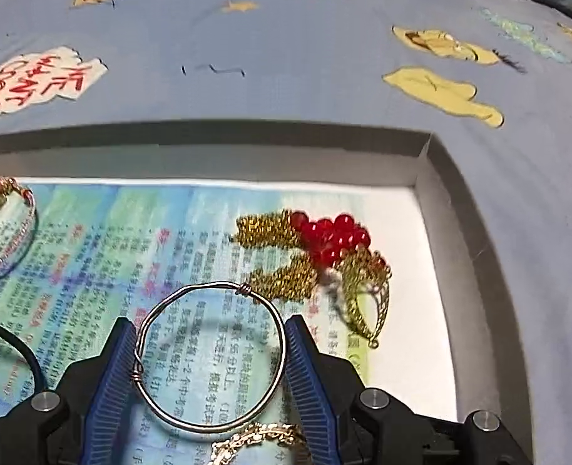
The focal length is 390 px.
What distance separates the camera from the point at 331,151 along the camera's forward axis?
0.584 feet

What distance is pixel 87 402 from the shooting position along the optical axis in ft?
0.24

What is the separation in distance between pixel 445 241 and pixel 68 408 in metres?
0.15

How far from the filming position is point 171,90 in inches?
10.17

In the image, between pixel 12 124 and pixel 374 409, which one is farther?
pixel 12 124

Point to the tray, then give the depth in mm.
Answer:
(449, 173), 156 mm

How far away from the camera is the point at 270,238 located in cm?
16.6

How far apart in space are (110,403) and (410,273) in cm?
12.4

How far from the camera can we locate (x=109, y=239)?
164 millimetres

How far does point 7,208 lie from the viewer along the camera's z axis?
0.572ft

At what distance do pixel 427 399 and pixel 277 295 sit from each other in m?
0.07

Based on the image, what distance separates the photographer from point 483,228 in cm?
13.0

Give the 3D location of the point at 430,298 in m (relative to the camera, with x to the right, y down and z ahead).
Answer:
(0.060, 0.026, 0.150)

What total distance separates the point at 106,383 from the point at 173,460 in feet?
0.14

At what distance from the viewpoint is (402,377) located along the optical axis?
0.13 meters

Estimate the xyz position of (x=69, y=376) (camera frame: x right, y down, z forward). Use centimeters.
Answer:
(-5.3, 3.7, 8.1)

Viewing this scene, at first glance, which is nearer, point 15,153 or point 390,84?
point 15,153
